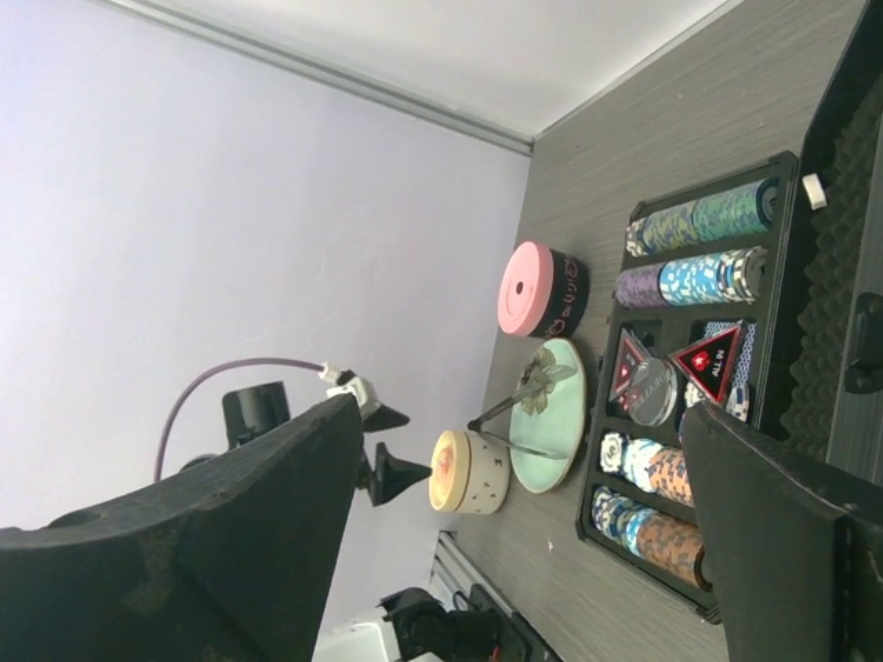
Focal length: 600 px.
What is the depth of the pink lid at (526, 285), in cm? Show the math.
True span ≈ 12.0 cm
Edges: (510, 334), (540, 245)
Span in the image = sqrt((540 - 510)^2 + (334 - 245)^2) = 94 px
Depth = focal length * true span / span in the image = 600 * 12.0 / 94 = 76.6 cm
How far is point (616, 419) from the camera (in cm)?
55.2
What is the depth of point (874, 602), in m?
0.066
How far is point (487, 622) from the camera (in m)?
0.772
